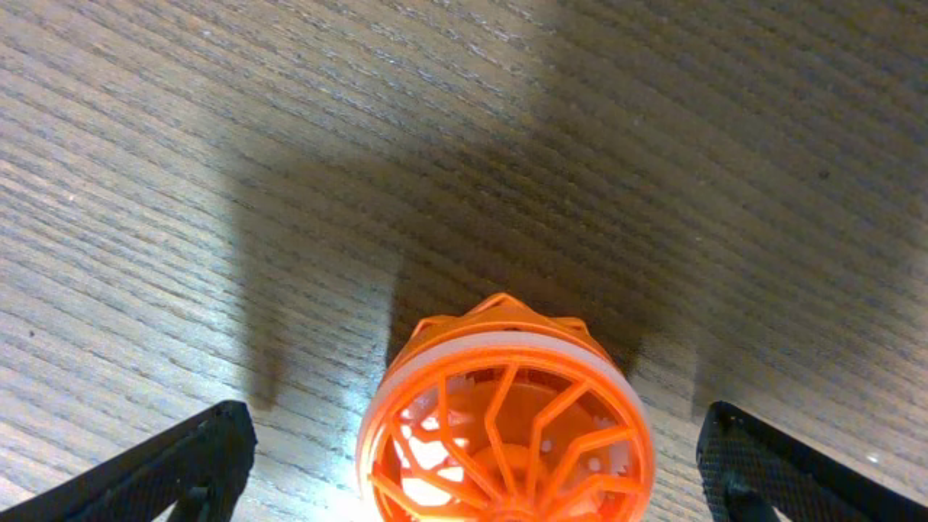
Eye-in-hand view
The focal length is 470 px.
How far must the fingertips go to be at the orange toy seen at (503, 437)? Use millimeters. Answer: 21
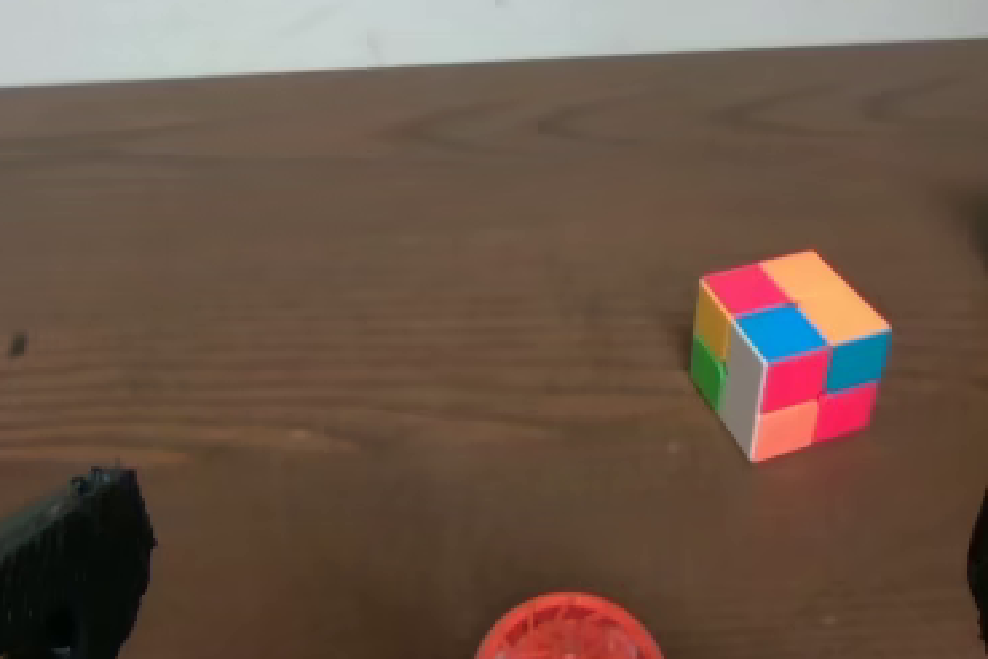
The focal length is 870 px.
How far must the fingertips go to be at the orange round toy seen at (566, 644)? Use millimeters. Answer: 157
